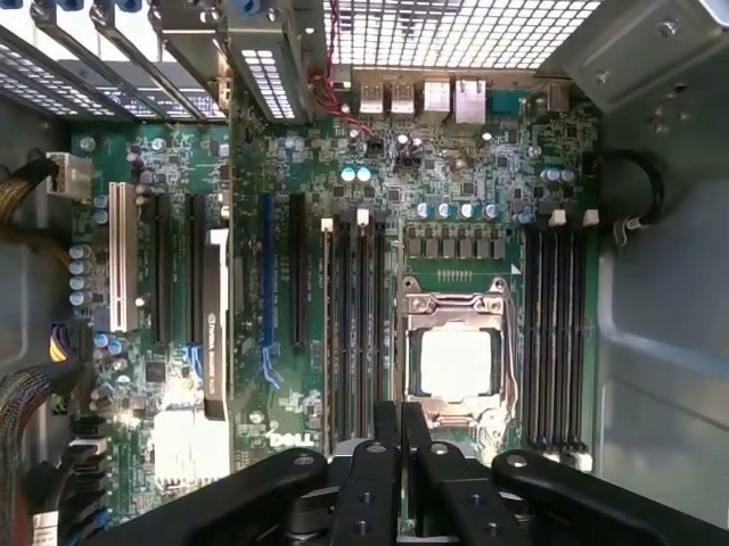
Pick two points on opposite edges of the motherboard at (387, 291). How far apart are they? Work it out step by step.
True size ≈ 31.0 cm
Edge pixels: (91, 324), (596, 269)
Size in the image = √((596 - 91)² + (324 - 269)²) = 508 px
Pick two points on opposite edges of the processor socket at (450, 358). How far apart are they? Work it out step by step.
True size ≈ 6.6 cm
Edge pixels: (407, 360), (513, 357)
Size in the image = √((513 - 407)² + (360 - 357)²) = 106 px
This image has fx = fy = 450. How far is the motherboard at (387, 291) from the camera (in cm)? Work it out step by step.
Distance = focal length · true size / size in the image = 450 · 31.0 / 508 = 27.5 cm
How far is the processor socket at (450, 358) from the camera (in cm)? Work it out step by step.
Distance = focal length · true size / size in the image = 450 · 6.6 / 106 = 28.0 cm
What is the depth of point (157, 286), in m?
0.263
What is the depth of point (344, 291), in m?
0.270
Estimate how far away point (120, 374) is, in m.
0.270
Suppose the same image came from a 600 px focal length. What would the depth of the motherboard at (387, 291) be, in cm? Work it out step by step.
Distance = focal length · true size / size in the image = 600 · 31.0 / 508 = 36.6 cm
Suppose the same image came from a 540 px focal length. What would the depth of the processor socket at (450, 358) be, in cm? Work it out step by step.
Distance = focal length · true size / size in the image = 540 · 6.6 / 106 = 33.6 cm
